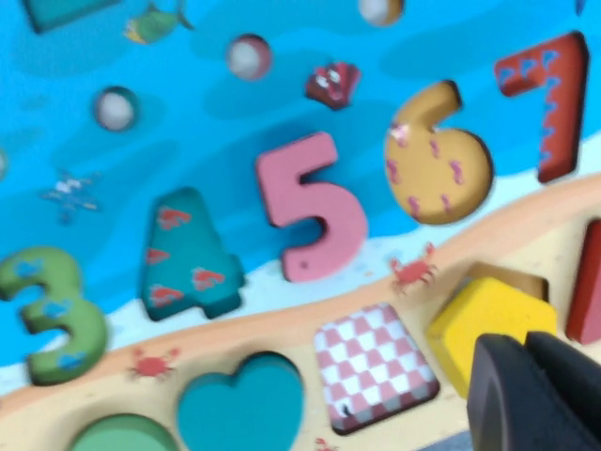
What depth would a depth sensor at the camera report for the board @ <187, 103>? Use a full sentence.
The board @ <187, 103> appears at a camera distance of 167 mm.
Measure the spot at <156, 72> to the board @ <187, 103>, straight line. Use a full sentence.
The distance separating the spot at <156, 72> and the board @ <187, 103> is roughly 12 mm.
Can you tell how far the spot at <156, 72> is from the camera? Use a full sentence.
Seen from the camera, the spot at <156, 72> lies at a depth of 165 mm.
